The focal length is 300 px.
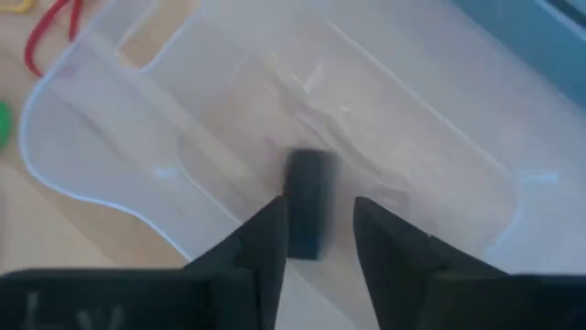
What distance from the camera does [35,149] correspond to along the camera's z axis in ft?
0.569

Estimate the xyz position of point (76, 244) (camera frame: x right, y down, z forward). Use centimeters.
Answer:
(-12.5, 4.6, 17.1)

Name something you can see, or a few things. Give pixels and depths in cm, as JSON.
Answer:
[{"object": "small black block", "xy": [307, 197], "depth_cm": 14.5}, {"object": "bin", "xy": [110, 101], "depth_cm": 17.1}]

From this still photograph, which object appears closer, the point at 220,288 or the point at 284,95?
the point at 220,288

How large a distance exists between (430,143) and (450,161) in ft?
0.047

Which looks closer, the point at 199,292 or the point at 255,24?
the point at 199,292

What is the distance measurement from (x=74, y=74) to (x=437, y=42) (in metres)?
0.207

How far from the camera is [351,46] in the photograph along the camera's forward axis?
0.162 metres

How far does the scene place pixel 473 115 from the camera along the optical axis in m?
0.157

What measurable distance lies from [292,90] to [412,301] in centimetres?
12.4

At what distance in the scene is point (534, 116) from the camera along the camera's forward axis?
155 mm

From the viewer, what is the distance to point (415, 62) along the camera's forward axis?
6.28 inches

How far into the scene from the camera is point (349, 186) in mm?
161

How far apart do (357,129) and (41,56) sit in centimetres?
18.9

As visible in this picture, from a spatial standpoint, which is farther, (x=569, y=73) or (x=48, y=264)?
(x=48, y=264)

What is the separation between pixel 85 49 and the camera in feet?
0.567

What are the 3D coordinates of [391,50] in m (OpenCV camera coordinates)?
(0.054, -0.062, 0.161)

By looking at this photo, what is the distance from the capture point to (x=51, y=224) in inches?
6.77
